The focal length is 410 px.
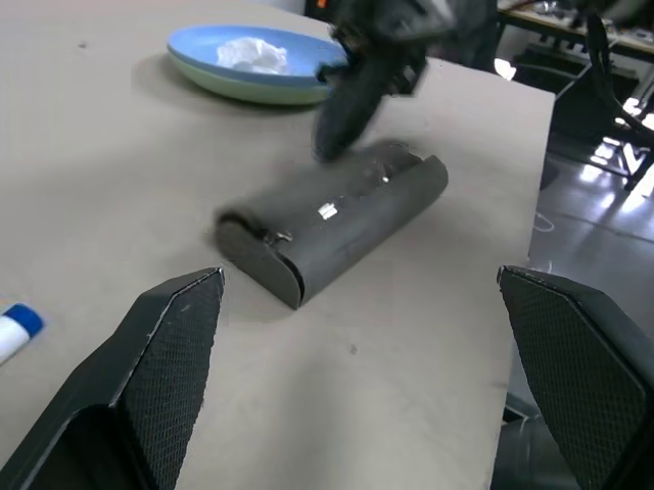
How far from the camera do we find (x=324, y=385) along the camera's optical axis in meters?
0.160

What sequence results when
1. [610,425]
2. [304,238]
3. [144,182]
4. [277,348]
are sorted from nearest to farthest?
[610,425] < [277,348] < [304,238] < [144,182]

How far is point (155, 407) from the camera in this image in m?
0.065

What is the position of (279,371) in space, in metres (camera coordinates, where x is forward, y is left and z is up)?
(0.161, 0.019, -0.050)

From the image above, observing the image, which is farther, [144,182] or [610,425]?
[144,182]

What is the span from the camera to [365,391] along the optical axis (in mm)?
161

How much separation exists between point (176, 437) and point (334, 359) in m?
0.104

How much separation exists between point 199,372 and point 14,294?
0.426ft

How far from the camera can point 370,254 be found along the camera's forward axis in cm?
22.9

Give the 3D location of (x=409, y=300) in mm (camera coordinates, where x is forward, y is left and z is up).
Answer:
(205, -41, -27)

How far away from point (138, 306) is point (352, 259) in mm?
143

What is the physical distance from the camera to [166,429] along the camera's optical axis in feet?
0.223

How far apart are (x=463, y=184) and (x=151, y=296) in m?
0.282

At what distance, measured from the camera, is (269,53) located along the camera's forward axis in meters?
0.351

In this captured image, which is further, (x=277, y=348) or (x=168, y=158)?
(x=168, y=158)

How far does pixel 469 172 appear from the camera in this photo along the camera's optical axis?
33.3 cm

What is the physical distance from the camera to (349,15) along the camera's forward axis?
224 millimetres

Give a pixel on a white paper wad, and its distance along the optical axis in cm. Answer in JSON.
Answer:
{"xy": [248, 54], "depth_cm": 34.7}
